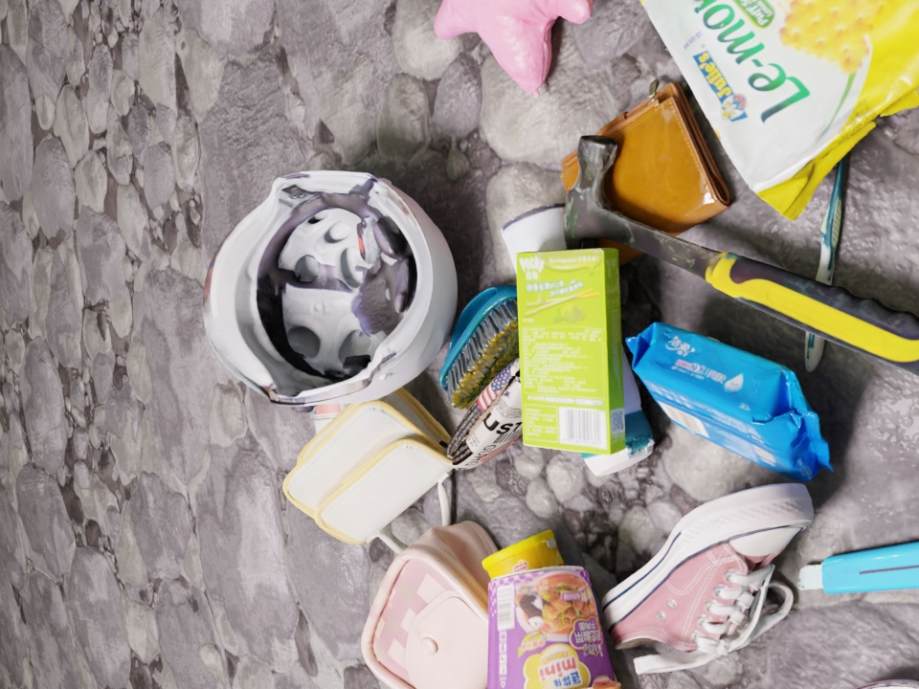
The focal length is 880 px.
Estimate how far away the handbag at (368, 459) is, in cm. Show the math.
Opposite edges: (291, 469), (454, 469)
Physical size across the line of sight ≈ 16.9 cm
Apparent size = 454 - 291 = 163 px
Depth = focal length × physical size / apparent size = 880 × 16.9 / 163 = 91.2 cm
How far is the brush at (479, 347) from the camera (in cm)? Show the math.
Opposite edges: (513, 285), (457, 408)
Physical size across the line of sight ≈ 12.7 cm
Apparent size = √((513 - 457)² + (408 - 285)²) = 135 px
Depth = focal length × physical size / apparent size = 880 × 12.7 / 135 = 82.8 cm
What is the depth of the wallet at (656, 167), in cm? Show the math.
Opposite edges: (633, 107), (690, 228)
Physical size across the line of sight ≈ 10.6 cm
Apparent size = √((690 - 633)² + (228 - 107)²) = 134 px
Depth = focal length × physical size / apparent size = 880 × 10.6 / 134 = 69.6 cm
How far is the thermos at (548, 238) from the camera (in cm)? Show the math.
Opposite edges: (530, 210), (625, 470)
Physical size across the line of sight ≈ 23.2 cm
Apparent size = √((625 - 530)² + (470 - 210)²) = 277 px
Depth = focal length × physical size / apparent size = 880 × 23.2 / 277 = 73.7 cm
